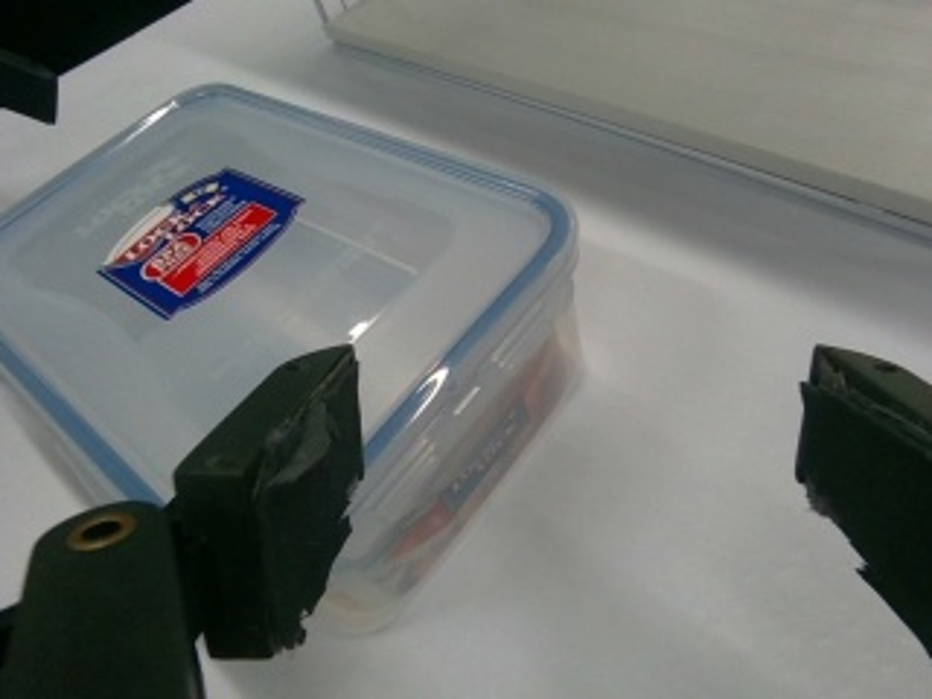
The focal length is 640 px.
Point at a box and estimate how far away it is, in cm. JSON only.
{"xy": [260, 292], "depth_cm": 16.3}
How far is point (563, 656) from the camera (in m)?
0.168
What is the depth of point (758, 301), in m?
0.222
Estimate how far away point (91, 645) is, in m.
0.050
